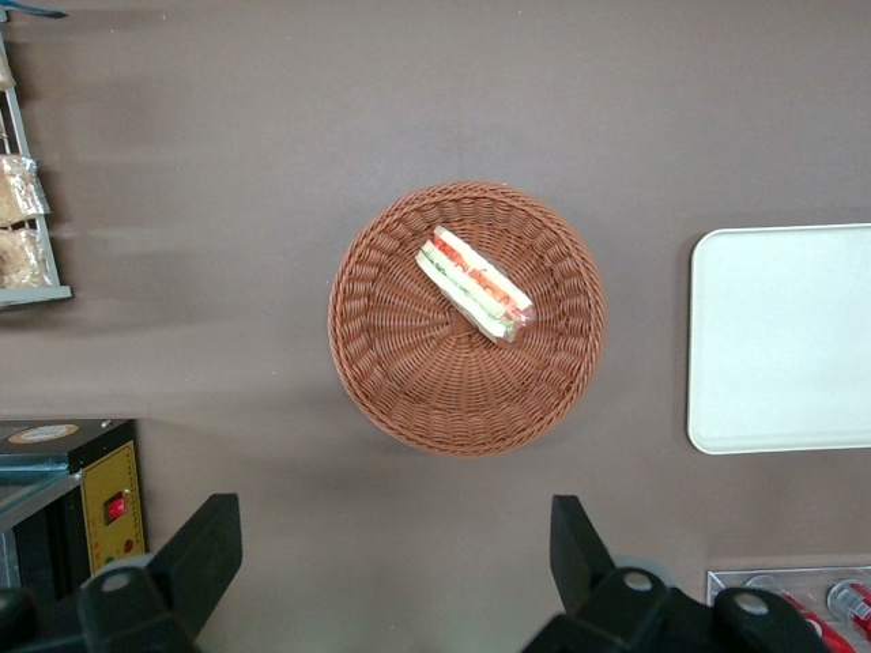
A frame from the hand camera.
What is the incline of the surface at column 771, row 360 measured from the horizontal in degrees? ~0 degrees.
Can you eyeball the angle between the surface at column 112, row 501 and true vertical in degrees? ~0 degrees.
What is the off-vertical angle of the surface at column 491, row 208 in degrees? ~30 degrees.
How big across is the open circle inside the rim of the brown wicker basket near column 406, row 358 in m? ~0.276 m.
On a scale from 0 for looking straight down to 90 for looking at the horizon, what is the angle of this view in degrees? ~7 degrees.
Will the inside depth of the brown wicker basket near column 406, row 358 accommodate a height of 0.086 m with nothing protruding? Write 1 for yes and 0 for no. 0
